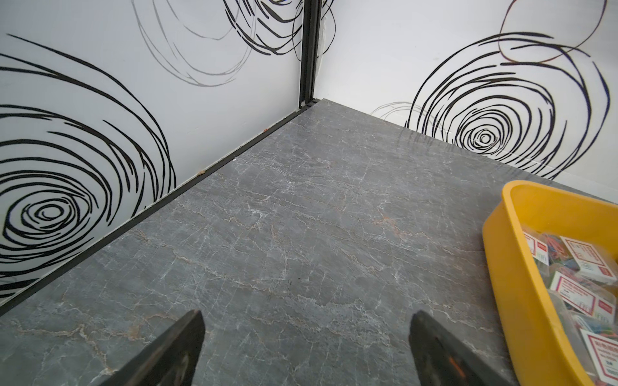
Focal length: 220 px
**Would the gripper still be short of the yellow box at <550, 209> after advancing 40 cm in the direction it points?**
No.

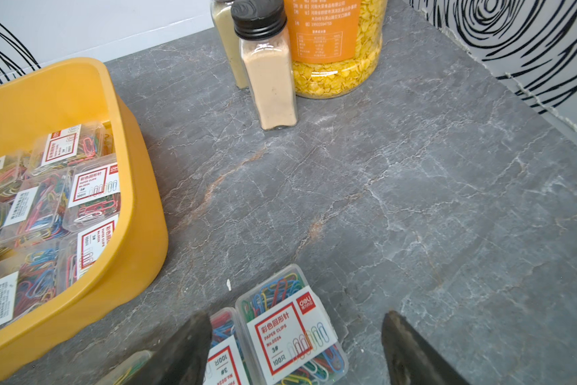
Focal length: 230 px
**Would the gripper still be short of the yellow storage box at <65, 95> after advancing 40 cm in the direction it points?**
No.

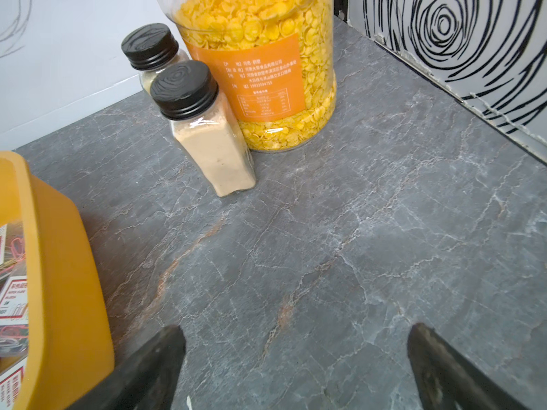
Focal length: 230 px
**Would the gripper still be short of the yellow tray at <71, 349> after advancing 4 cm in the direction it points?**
No.

